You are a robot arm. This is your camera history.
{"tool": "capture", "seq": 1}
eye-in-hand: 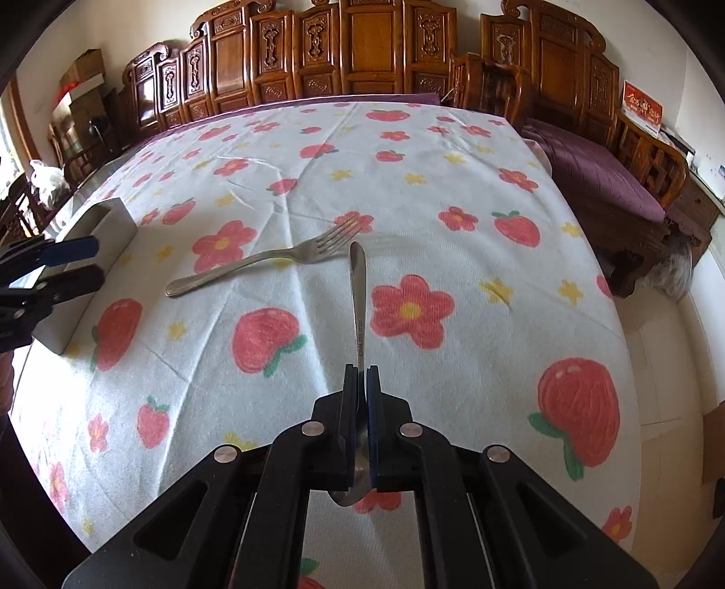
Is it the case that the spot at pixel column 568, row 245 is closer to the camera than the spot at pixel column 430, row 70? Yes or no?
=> Yes.
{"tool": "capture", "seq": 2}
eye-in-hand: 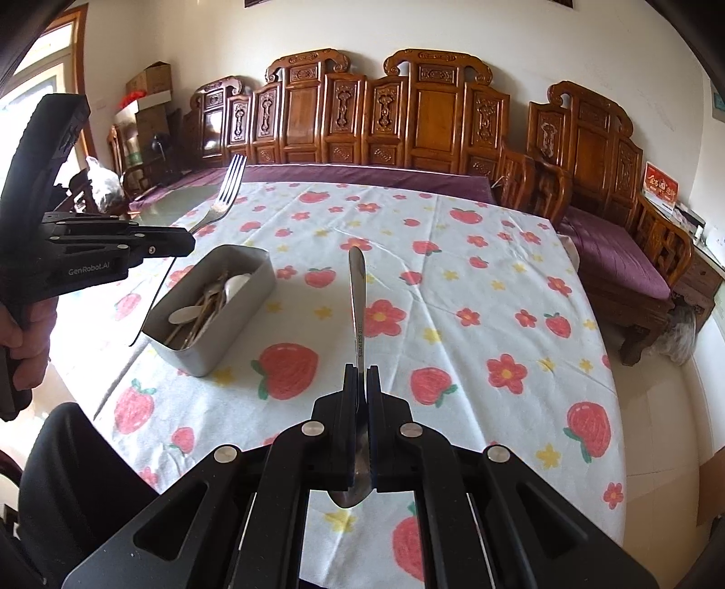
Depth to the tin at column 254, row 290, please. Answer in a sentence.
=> Measured from the camera, the tin at column 254, row 290 is 36.9 cm away.
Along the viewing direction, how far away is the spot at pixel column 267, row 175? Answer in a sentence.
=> The spot at pixel column 267, row 175 has a depth from the camera of 123.1 cm.
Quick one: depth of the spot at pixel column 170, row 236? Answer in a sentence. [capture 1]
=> The estimated depth of the spot at pixel column 170, row 236 from the camera is 25.5 cm.
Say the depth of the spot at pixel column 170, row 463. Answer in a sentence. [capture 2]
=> In camera coordinates, the spot at pixel column 170, row 463 has a depth of 21.7 cm.
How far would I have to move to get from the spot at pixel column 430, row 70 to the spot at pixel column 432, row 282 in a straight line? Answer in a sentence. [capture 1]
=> The real-world distance between the spot at pixel column 430, row 70 and the spot at pixel column 432, row 282 is approximately 115.0 cm.
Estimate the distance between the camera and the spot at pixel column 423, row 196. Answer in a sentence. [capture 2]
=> The camera is separated from the spot at pixel column 423, row 196 by 68.2 cm.
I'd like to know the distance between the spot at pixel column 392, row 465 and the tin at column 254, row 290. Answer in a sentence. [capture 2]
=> The distance from the spot at pixel column 392, row 465 to the tin at column 254, row 290 is 34.5 cm.
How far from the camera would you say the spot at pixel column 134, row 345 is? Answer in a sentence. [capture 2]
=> The camera is separated from the spot at pixel column 134, row 345 by 33.5 cm.
